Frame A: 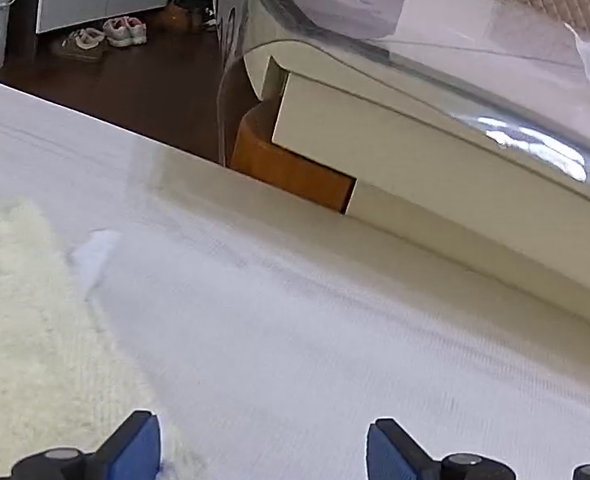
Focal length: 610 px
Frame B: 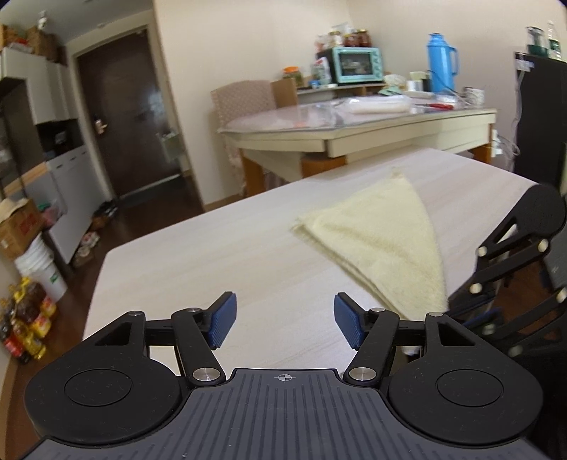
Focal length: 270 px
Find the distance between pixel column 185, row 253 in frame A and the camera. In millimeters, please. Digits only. 263
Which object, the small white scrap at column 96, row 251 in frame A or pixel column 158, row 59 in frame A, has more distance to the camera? pixel column 158, row 59 in frame A
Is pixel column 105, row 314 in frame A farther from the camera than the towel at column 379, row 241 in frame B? No
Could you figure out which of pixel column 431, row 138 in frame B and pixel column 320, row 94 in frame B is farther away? pixel column 320, row 94 in frame B
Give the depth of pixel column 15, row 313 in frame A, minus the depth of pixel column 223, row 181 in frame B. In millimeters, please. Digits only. -1806
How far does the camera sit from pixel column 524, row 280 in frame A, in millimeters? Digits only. 303
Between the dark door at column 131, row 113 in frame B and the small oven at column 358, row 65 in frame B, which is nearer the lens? small oven
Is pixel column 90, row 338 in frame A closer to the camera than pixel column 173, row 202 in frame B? Yes
